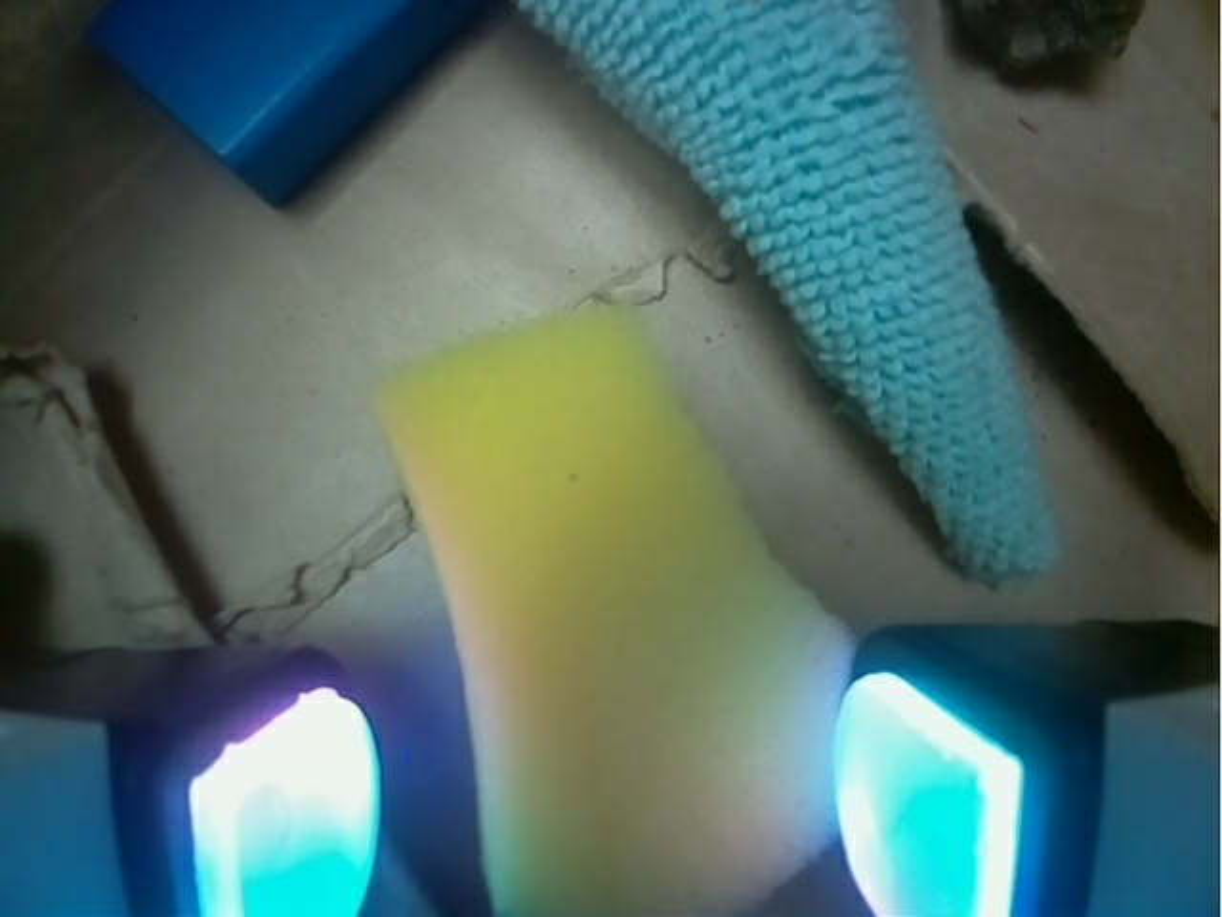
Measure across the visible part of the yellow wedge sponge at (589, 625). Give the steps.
True size ≈ 4.5 cm
Edge pixels: (461, 655), (792, 579)
Size in pixels = √((792 − 461)² + (655 − 579)²) = 340 px
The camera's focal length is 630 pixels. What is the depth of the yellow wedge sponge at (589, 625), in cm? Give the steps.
Depth = focal length × true size / size in pixels = 630 × 4.5 / 340 = 8.3 cm
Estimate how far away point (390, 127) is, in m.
0.09
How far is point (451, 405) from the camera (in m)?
0.09
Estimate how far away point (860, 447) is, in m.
0.09
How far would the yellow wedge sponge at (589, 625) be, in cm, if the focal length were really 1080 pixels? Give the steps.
Depth = focal length × true size / size in pixels = 1080 × 4.5 / 340 = 14.3 cm
